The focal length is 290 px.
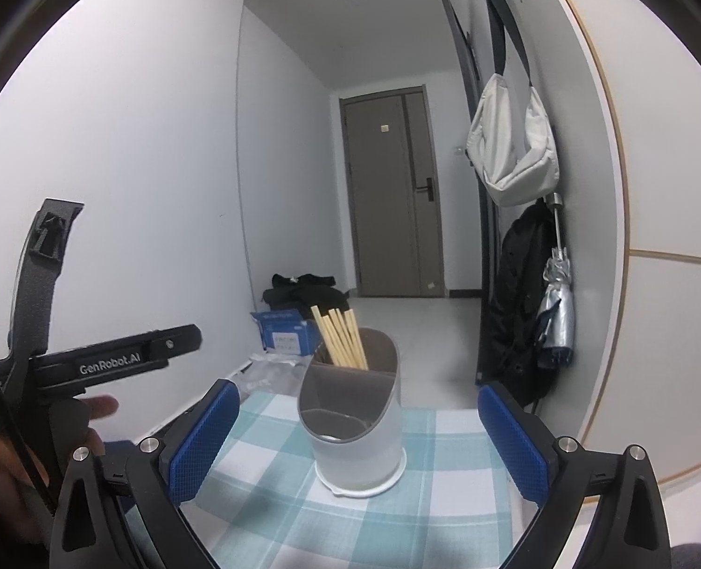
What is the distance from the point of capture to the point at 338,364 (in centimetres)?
32.2

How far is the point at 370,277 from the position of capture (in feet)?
9.177

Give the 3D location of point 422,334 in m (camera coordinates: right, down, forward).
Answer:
(0.459, 0.318, 1.776)

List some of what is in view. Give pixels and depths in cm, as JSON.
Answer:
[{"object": "white bag", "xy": [511, 152], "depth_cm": 48.0}, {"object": "utensil holder", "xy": [357, 432], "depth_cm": 25.4}]

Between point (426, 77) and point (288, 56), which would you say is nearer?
point (288, 56)

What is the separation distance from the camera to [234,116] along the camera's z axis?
1.281 meters

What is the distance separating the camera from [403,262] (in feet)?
8.664

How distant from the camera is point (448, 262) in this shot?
248.9 centimetres

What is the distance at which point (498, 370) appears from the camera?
0.540m

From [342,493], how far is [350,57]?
3.264 m

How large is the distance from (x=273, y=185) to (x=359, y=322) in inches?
45.19

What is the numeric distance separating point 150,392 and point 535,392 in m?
1.220

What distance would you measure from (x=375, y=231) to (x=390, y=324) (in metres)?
1.017

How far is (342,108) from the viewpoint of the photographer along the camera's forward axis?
246.2 cm

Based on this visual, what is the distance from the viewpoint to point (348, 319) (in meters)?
0.329

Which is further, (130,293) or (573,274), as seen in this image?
(130,293)

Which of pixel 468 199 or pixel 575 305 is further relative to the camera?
pixel 468 199

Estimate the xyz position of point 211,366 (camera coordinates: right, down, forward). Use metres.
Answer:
(-0.634, 0.365, 1.159)
